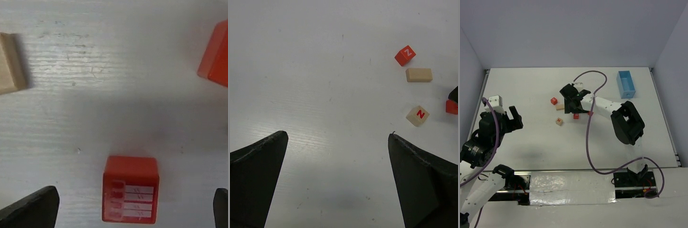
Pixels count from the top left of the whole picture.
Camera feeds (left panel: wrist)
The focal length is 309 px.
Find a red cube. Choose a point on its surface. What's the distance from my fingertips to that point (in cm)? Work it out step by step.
Where the fingertips would meet: at (134, 195), depth ≈ 14.9 cm
Red cube: at (131, 189), depth ≈ 16.3 cm
Forward = object depth - fingertip depth = 16.3 - 14.9 = 1.4 cm
Right of the fingertips ≈ -0.2 cm
Down from the fingertips ≈ -0.2 cm
Straight-line distance = sqrt(forward^2 + right^2 + down^2) = sqrt(1.4^2 + (-0.2)^2 + (-0.2)^2) = 1.4 cm
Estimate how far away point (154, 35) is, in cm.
16.8
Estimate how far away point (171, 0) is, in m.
0.163
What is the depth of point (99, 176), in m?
0.191
